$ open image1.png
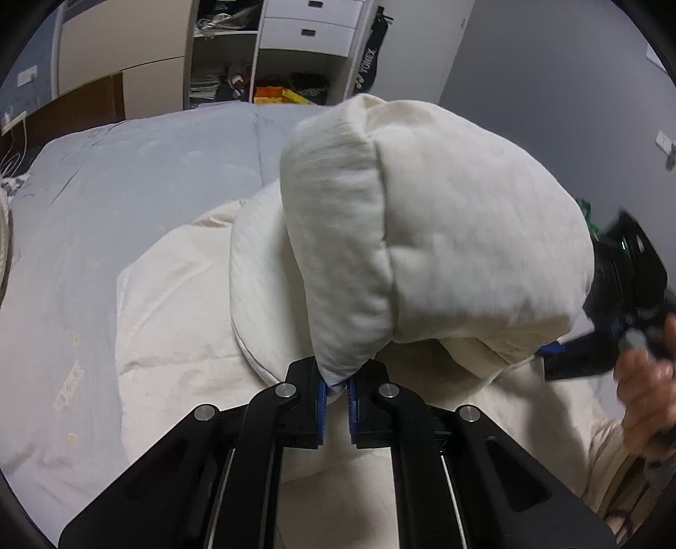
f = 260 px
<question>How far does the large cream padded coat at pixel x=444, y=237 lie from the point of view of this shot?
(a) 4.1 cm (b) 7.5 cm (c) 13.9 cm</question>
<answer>(b) 7.5 cm</answer>
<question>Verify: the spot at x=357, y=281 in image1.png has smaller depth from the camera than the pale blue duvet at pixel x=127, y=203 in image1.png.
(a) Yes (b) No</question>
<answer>(a) Yes</answer>
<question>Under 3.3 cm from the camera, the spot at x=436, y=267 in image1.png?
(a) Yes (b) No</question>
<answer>(b) No</answer>
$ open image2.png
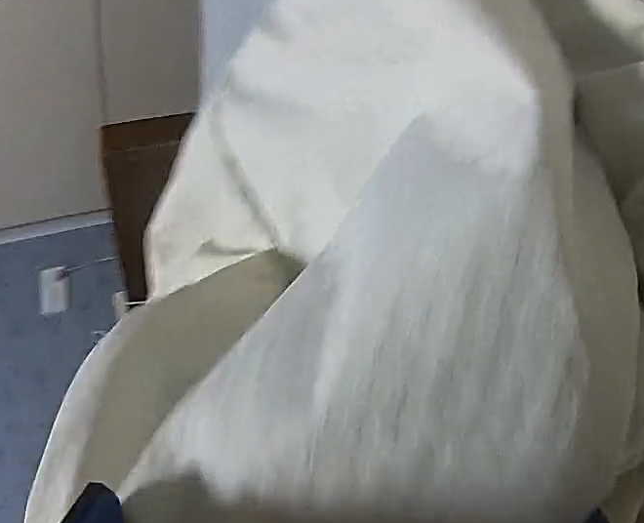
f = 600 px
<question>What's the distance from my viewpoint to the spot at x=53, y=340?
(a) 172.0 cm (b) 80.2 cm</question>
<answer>(a) 172.0 cm</answer>
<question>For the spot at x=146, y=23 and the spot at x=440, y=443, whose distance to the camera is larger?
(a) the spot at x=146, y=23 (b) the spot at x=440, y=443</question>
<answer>(a) the spot at x=146, y=23</answer>
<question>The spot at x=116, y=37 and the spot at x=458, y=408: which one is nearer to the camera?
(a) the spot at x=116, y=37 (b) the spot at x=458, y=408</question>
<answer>(b) the spot at x=458, y=408</answer>
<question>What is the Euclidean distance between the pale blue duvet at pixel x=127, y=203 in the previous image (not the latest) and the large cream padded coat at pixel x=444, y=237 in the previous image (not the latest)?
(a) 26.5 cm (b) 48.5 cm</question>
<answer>(b) 48.5 cm</answer>
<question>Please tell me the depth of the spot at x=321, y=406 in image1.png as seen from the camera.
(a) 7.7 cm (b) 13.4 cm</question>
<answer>(a) 7.7 cm</answer>
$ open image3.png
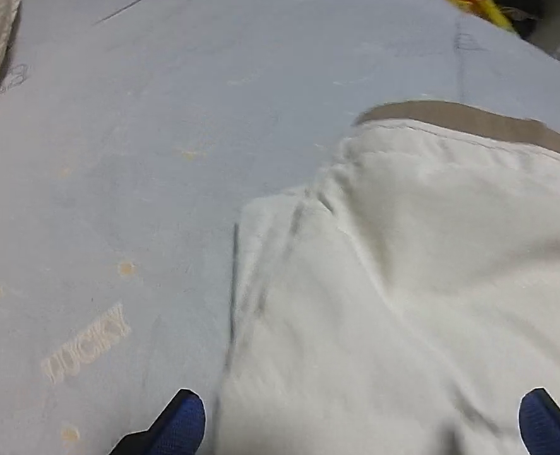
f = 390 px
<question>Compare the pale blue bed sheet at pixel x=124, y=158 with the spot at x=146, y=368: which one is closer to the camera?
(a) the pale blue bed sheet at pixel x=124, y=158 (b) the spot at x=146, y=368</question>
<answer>(b) the spot at x=146, y=368</answer>
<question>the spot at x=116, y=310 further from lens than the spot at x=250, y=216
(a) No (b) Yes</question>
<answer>(a) No</answer>
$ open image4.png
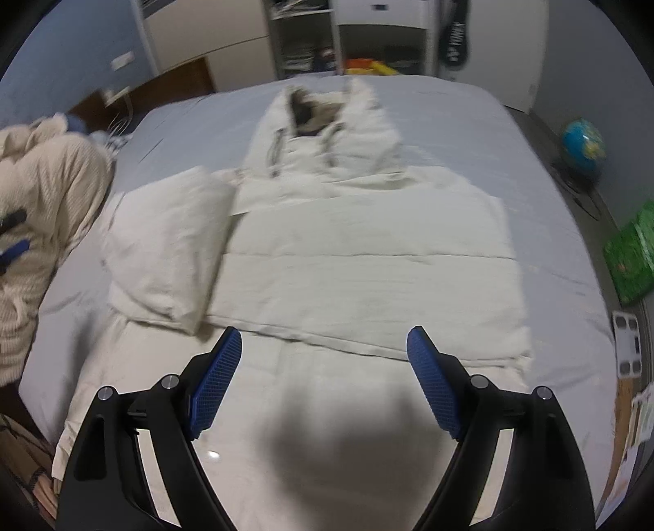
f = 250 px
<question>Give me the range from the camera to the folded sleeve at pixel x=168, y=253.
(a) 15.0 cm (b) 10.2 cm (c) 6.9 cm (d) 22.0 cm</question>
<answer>(d) 22.0 cm</answer>
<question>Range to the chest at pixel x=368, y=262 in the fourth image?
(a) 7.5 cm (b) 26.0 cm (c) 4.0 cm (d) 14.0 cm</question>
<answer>(b) 26.0 cm</answer>
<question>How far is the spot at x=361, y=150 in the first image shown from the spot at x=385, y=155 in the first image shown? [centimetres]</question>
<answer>0.8 cm</answer>
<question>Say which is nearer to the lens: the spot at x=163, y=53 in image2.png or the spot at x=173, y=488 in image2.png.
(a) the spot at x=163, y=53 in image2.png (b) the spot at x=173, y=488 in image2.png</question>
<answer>(b) the spot at x=173, y=488 in image2.png</answer>
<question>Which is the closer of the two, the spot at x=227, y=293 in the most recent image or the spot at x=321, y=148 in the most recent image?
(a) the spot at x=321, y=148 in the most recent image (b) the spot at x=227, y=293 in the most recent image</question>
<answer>(b) the spot at x=227, y=293 in the most recent image</answer>
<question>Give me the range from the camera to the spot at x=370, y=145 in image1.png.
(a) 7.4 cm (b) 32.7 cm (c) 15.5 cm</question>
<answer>(a) 7.4 cm</answer>
